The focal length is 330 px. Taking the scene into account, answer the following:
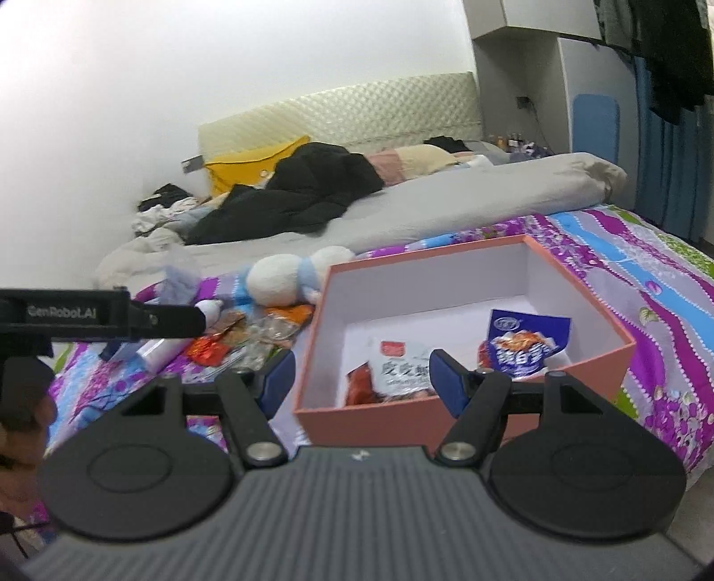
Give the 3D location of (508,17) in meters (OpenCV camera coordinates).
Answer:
(0.775, -1.382, 1.240)

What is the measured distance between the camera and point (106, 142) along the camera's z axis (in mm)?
1414

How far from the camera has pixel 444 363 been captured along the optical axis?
0.370ft

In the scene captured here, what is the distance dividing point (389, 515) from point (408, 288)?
20.32 inches

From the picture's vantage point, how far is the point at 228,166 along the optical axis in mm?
1803

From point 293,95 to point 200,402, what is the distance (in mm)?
2171

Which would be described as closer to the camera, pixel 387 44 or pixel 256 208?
pixel 256 208

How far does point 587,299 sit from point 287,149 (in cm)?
181.1

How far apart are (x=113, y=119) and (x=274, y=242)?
5.570 ft

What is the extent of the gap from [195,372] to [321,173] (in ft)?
2.47

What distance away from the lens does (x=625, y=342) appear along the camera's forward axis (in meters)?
0.25

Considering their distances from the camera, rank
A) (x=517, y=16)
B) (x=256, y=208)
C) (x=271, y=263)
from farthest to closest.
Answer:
1. (x=517, y=16)
2. (x=256, y=208)
3. (x=271, y=263)

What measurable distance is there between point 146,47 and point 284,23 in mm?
1052

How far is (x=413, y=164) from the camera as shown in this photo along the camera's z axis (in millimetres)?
1278

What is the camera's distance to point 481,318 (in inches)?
20.56

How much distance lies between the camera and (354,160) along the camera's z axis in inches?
40.05

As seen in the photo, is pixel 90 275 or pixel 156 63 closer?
pixel 90 275

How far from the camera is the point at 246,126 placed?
1837mm

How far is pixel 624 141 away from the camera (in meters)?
1.59

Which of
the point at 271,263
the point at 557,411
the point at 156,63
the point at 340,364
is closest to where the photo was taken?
the point at 557,411

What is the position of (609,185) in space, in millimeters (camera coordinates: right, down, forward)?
(841, -310, 869)

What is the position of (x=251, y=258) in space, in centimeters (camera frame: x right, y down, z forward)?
(-28.9, -4.4, 82.4)

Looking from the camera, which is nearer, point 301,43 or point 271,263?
point 271,263
